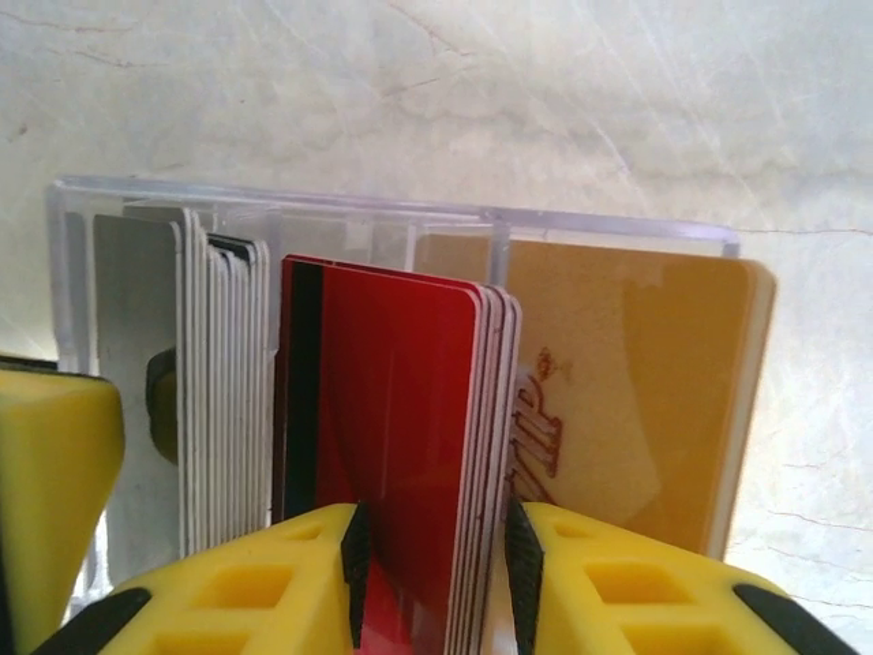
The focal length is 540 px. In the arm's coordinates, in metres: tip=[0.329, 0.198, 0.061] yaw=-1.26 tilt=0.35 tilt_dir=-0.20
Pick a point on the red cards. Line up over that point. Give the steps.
Red cards: at (389, 452)
Where the gripper would land: (438, 531)
Error right in the picture ≈ -0.008 m
Error up in the picture ≈ 0.016 m
Picture right, in the arm's axes = (cos(yaw), sin(yaw)) = (cos(-1.26), sin(-1.26)) = (0.306, -0.952)
Picture up, in the arm's axes = (-sin(yaw), cos(yaw)) = (0.952, 0.306)
Move = error right · picture right + error up · picture up = -0.008 · (0.306, -0.952) + 0.016 · (0.952, 0.306) = (0.013, 0.013) m
New position = tip + move = (0.329, 0.198) + (0.013, 0.013) = (0.342, 0.211) m
Distance to move = √(0.013² + 0.013²) = 0.018 m
Lined up before the move (within 0.02 m)? 0.018 < 0.02, so yes
